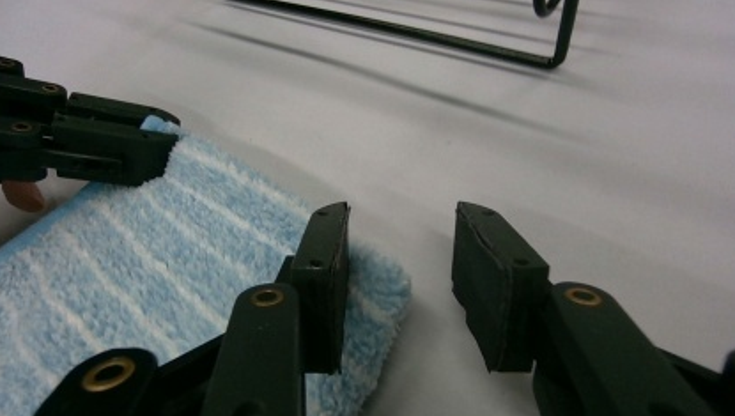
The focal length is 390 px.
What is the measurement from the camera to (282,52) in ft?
0.635

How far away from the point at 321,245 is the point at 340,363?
25mm

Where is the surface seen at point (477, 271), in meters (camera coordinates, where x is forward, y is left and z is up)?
(0.081, -0.023, -0.014)

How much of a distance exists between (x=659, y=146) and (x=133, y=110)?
0.193m

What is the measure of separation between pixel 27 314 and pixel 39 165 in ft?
0.174

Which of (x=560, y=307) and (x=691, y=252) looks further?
(x=691, y=252)

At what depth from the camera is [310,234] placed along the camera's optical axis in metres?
0.082

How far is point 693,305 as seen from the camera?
0.315 feet

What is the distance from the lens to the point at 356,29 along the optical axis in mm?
186

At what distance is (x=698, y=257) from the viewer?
0.101 metres

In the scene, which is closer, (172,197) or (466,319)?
(466,319)

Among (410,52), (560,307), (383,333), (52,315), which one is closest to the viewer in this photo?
(560,307)

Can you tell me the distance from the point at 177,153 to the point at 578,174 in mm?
141

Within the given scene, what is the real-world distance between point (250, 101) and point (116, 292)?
104 millimetres

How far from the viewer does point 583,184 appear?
0.119 m

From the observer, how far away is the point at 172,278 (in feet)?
0.366

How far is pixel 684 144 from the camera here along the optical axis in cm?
11.6

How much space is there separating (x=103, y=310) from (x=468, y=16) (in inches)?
6.89

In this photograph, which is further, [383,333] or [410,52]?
[410,52]

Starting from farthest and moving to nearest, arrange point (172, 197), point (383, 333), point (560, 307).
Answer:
point (172, 197) → point (383, 333) → point (560, 307)

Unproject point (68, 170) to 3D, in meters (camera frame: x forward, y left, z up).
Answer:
(0.142, 0.111, 0.014)

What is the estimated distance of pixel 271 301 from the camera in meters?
0.066

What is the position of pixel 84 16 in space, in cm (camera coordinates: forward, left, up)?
(28.1, 20.8, 14.0)
